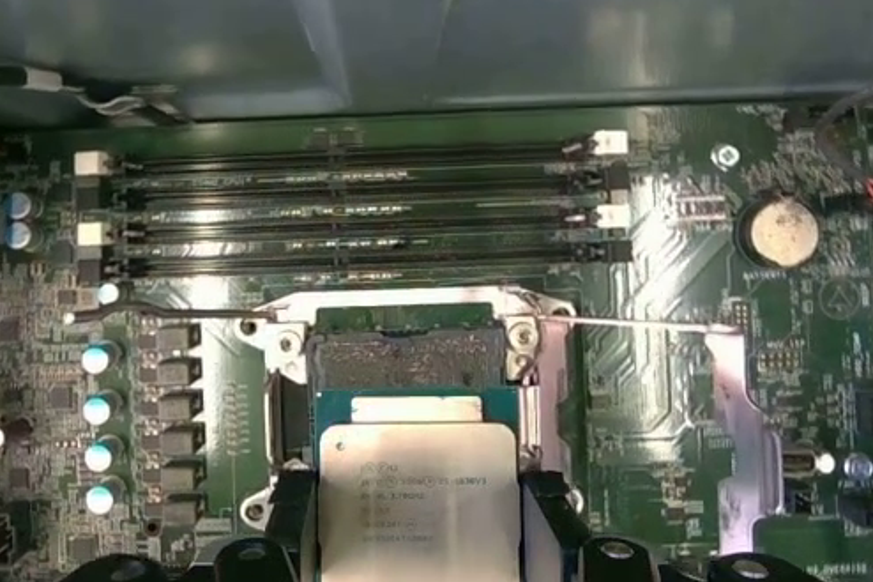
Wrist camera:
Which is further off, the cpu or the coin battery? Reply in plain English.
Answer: The coin battery, it's more distant.
